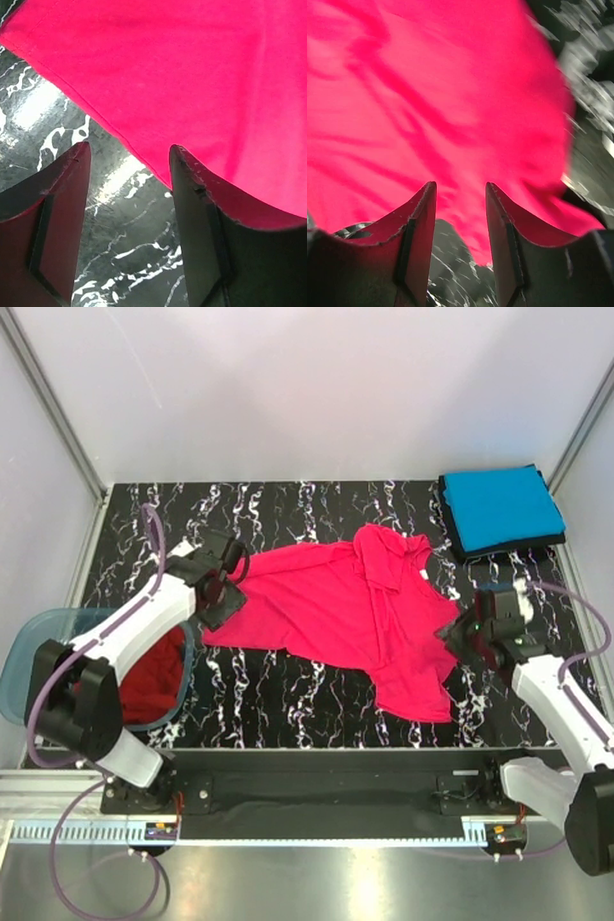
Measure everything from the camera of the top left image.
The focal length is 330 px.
- the shirt at x=243, y=49 left-right relation to gripper: Right
